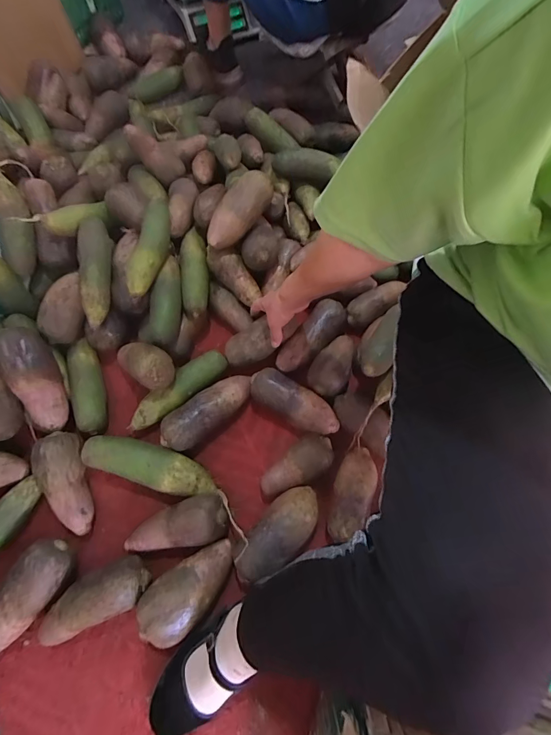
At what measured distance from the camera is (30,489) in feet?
1.939

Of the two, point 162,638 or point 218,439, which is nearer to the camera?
point 162,638

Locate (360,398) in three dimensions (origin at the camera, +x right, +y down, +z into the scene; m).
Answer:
(0.149, 0.054, 0.621)

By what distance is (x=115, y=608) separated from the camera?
49.7 cm

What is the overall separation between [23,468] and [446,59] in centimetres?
74.6

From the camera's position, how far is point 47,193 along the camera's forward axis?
2.194ft

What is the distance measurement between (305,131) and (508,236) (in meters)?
0.827

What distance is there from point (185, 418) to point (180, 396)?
0.061m

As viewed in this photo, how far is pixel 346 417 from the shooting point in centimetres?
62.1

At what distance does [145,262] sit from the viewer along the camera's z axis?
619 mm

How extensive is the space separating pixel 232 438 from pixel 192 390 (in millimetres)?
115

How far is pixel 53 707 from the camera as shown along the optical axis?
0.504 m

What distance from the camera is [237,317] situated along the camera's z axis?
2.288 feet

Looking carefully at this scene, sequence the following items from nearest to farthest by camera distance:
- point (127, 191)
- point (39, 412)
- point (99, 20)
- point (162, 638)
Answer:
point (162, 638), point (39, 412), point (127, 191), point (99, 20)

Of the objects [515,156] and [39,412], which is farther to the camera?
[39,412]

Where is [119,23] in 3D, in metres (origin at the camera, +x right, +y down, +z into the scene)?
(-0.540, -1.187, 1.220)

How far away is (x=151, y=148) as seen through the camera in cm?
73.8

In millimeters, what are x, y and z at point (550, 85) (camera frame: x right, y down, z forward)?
(110, -112, 141)

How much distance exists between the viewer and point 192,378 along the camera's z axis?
0.643 m

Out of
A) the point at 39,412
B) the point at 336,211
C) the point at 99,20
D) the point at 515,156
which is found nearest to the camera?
the point at 515,156

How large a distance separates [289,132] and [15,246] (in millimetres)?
643

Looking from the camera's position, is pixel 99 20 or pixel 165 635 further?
pixel 99 20

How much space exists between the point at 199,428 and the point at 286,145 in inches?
27.68
